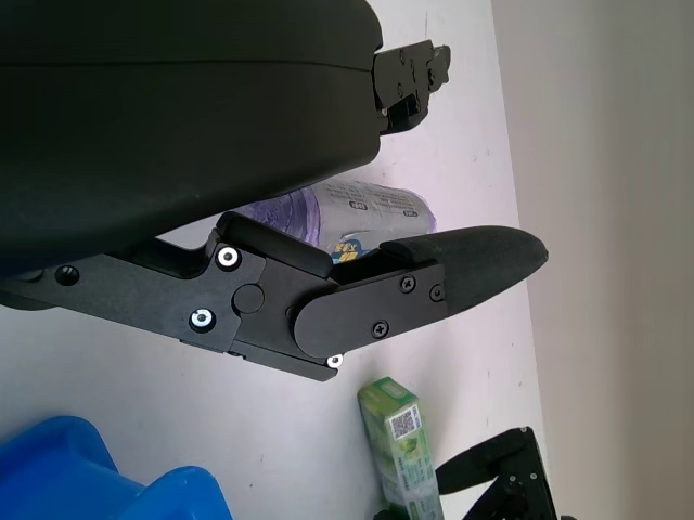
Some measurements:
Query: Is the surface at (629,485) or the surface at (40,366) the nearer one?
Result: surface at (40,366)
Query: Is the surface at (193,359) or the surface at (88,342) the nearer one?
Result: surface at (88,342)
Query: Is the surface at (320,190) or the surface at (460,432) the nearer one?
Result: surface at (320,190)
Query: What's the distance from my viewpoint to the surface at (324,196)? Report lengths in cm.
Result: 17.4
Query: How far is the surface at (320,190) located from the surface at (193,359)? Report lengths in cm.
Result: 8.7
Query: Straight-line distance, the surface at (88,342) to the surface at (40,366)? Report lengths in cm.
Result: 1.5
